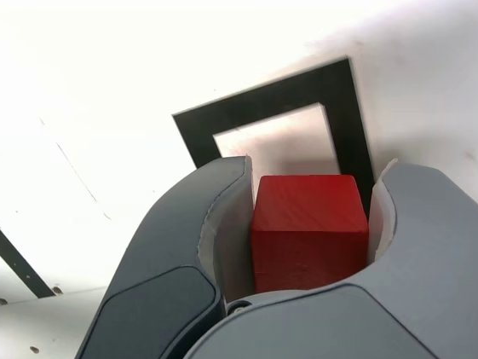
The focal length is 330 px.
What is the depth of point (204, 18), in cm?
15.8
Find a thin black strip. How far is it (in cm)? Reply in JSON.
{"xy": [9, 254], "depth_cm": 26.1}
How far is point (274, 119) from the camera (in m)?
0.18
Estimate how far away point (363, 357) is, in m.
0.05
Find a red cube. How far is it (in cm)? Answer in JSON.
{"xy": [301, 258], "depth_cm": 11.6}
